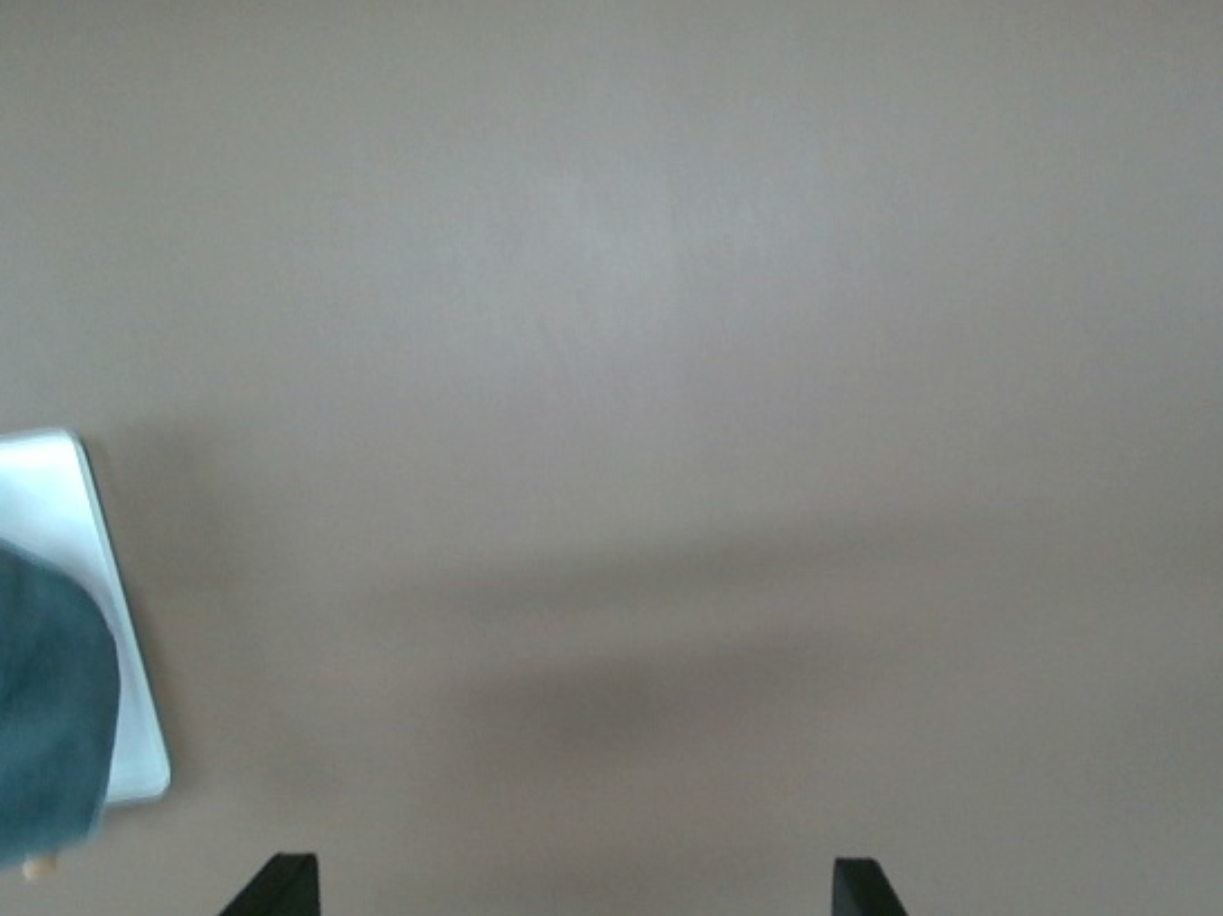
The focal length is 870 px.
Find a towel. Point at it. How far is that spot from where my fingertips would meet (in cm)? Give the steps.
Where the fingertips would meet: at (581, 873), depth ~ 16.4 cm
Towel: at (14, 648), depth ~ 47.1 cm
Ahead = object depth - fingertip depth = 47.1 - 16.4 = 30.7 cm
Right of the fingertips ~ -33.0 cm
Down from the fingertips ~ -0.6 cm
Total distance = sqrt(ahead**2 + right**2 + down**2) = sqrt(30.7**2 + (-33.0)**2 + (-0.6)**2) = 45.1 cm
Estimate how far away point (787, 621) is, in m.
0.547
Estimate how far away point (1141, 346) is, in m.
0.513
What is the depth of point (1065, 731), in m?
0.559
